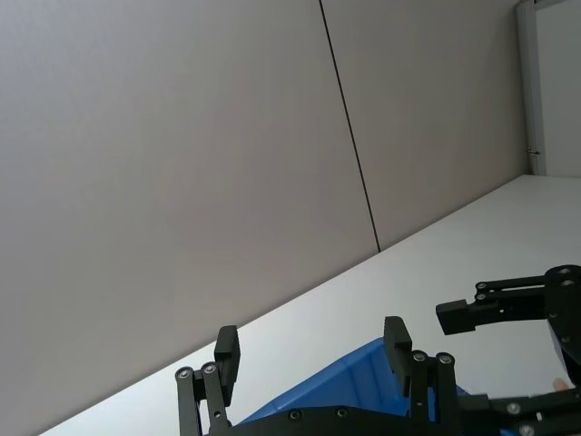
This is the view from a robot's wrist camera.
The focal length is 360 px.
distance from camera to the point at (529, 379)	0.334 m.
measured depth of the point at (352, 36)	0.565 m.
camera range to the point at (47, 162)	0.419 m.
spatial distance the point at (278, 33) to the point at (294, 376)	0.462 m.
